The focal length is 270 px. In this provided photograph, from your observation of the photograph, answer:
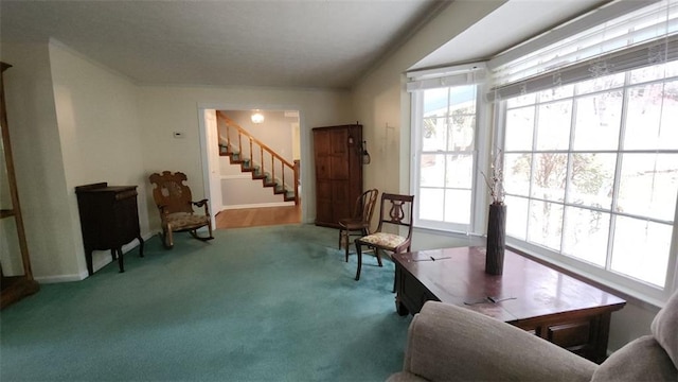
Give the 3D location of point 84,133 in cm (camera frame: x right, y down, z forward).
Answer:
(-273, -62, 294)

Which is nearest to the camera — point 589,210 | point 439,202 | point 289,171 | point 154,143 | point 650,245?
point 650,245

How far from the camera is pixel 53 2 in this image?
1.96 meters

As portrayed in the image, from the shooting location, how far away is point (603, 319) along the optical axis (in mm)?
1393

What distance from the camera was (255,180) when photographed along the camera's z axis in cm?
668

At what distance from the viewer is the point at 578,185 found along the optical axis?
74.4 inches

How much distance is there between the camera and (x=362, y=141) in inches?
164

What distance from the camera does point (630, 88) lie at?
1.56 m

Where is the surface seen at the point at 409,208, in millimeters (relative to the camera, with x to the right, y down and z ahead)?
(759, 188, 2955)

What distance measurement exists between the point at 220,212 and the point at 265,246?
113 inches

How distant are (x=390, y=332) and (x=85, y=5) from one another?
3.21 meters

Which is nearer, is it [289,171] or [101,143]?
[101,143]

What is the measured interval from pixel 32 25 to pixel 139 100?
1.93 m

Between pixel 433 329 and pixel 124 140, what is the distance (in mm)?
4428

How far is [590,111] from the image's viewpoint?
5.88ft

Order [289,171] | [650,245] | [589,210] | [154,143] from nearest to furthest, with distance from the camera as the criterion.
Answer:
[650,245] → [589,210] → [154,143] → [289,171]

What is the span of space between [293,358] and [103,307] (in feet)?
5.89

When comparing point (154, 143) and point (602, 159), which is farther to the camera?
point (154, 143)

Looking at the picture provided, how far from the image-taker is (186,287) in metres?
2.62

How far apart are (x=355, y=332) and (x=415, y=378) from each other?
1.00 metres

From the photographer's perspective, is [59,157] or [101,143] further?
[101,143]

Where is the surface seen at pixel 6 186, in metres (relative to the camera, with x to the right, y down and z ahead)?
(-2.95, -0.04, 2.43)

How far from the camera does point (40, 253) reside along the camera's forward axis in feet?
8.87
